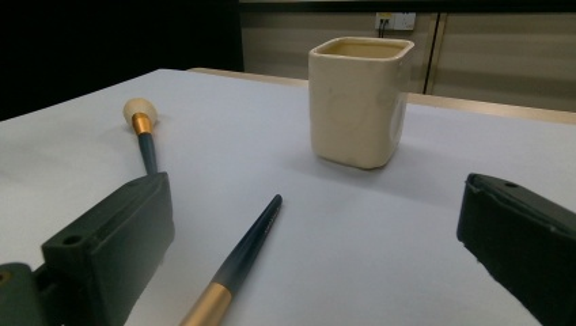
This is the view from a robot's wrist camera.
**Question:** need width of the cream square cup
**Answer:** 8.9 centimeters

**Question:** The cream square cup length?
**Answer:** 13.3 centimeters

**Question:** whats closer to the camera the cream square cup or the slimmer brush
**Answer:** The slimmer brush

